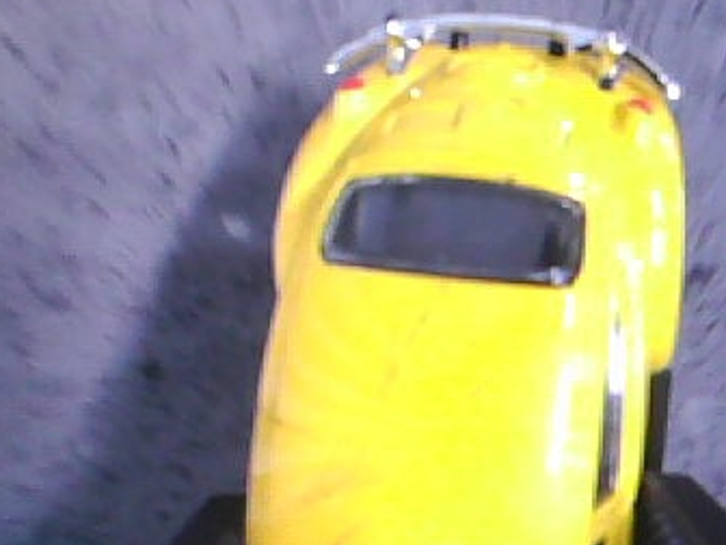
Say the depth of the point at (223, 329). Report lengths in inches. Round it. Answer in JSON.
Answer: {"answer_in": 7}
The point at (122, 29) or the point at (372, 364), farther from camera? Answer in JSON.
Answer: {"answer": "point at (122, 29)"}
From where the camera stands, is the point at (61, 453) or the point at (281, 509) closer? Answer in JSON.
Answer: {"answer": "point at (281, 509)"}
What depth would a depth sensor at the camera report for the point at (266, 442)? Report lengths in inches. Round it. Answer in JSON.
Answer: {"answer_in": 4}
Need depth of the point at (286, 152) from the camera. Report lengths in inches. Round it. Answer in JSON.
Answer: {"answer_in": 6}
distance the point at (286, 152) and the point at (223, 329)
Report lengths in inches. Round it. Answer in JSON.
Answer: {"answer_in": 1}
